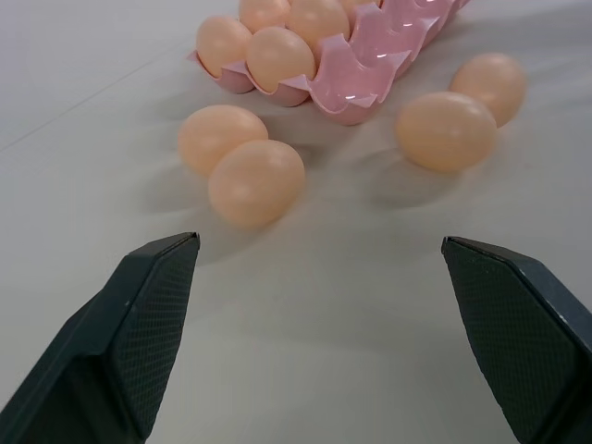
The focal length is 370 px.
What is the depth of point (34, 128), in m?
0.29
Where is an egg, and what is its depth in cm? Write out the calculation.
Location: (492, 78)
Edge pixels: (466, 63), (522, 105)
Size in pixels = √((522 − 466)² + (105 − 63)²) = 70 px
Physical size ≈ 3.9 cm
Distance from the camera = focal length × physical size / size in pixels = 370 × 3.9 / 70 = 20.6 cm
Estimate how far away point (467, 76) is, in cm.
20.2
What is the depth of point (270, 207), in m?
0.17
